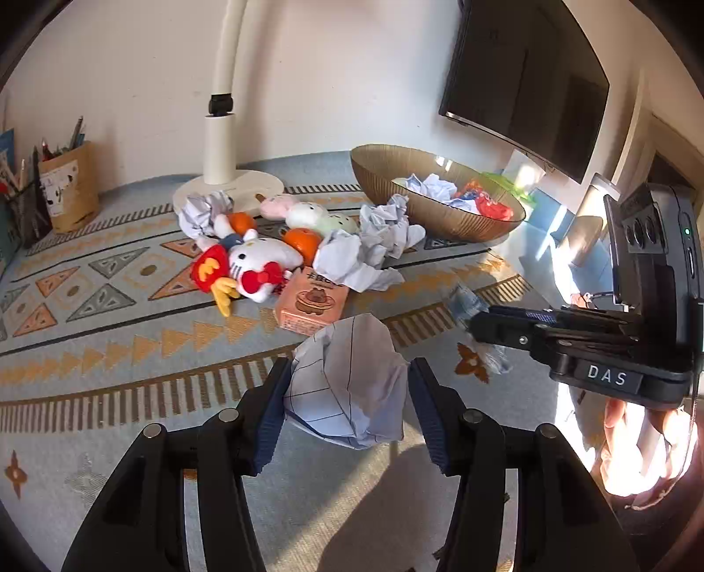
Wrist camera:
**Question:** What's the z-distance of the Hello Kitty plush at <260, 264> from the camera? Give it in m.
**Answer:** 0.193

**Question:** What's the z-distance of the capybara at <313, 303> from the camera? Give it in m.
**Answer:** 0.194

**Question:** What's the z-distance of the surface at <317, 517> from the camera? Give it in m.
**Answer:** 0.107

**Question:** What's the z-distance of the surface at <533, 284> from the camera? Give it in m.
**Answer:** 0.317

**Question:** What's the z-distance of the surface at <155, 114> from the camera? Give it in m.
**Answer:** 0.263

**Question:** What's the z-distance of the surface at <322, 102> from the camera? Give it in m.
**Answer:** 0.381

